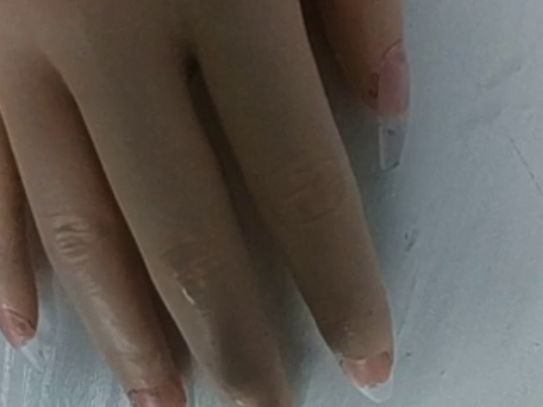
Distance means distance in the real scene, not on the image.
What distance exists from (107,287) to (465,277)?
7.5cm

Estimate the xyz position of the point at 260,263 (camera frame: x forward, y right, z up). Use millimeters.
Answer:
(112, -2, -12)

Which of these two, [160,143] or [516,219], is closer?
[160,143]

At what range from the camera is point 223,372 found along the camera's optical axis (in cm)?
10.4

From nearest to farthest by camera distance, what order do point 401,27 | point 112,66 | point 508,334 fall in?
point 112,66, point 401,27, point 508,334

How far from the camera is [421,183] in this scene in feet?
0.390

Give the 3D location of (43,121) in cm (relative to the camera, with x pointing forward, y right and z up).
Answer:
(8.8, -3.6, 1.3)

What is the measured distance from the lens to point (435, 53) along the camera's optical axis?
0.114 metres

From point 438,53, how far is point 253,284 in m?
0.060

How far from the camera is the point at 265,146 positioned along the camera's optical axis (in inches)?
3.55

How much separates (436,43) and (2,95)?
84mm

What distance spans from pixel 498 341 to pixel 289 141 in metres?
0.075

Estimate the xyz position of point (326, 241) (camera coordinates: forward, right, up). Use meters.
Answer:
(0.096, 0.009, -0.006)

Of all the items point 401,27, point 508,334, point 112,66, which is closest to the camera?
point 112,66

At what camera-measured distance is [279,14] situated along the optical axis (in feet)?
0.279

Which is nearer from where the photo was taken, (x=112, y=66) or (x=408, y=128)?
(x=112, y=66)

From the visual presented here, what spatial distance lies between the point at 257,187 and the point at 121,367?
4.7cm

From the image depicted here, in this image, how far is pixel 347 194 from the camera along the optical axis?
0.314ft

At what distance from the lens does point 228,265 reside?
0.095m

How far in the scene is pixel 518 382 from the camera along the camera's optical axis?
5.13 inches

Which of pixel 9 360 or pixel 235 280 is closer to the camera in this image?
pixel 235 280

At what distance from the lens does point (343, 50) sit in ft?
0.332

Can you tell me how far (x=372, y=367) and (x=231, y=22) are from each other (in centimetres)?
6.8
